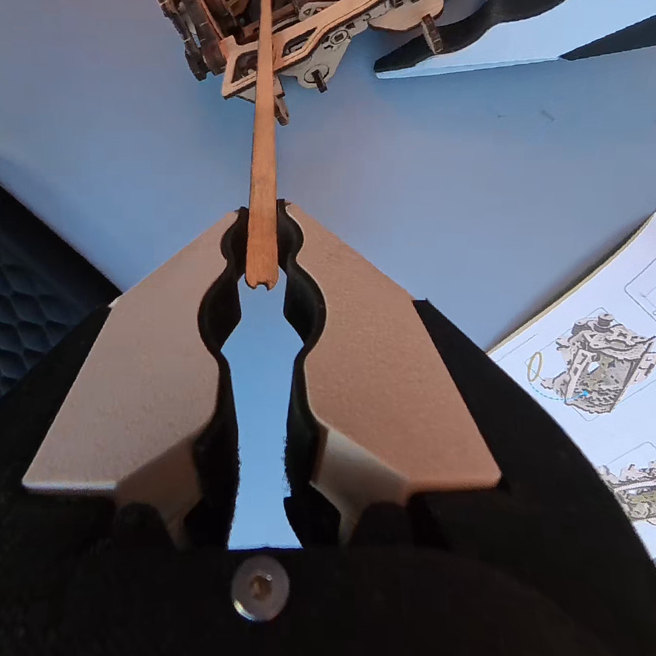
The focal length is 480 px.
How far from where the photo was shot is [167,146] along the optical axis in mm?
208

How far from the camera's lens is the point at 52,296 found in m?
0.219

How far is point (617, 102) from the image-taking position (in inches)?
7.98

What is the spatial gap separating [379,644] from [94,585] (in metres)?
0.029

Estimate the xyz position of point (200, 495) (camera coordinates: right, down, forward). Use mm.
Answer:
(-21, 25, 78)

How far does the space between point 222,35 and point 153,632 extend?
0.153 m

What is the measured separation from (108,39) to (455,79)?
6.07 inches

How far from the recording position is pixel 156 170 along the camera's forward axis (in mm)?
213

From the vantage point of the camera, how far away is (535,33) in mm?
153

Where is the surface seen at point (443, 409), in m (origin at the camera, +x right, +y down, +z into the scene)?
(0.017, 0.011, 0.080)

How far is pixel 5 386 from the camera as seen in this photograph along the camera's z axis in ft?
0.786

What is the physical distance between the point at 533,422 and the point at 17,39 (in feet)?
0.821

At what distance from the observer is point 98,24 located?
0.608 feet

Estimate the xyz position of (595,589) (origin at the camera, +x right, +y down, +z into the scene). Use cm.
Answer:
(2.9, 2.8, 6.3)

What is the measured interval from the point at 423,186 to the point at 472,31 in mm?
68

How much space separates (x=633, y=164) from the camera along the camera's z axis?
21.3 centimetres

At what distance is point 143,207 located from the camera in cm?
22.0
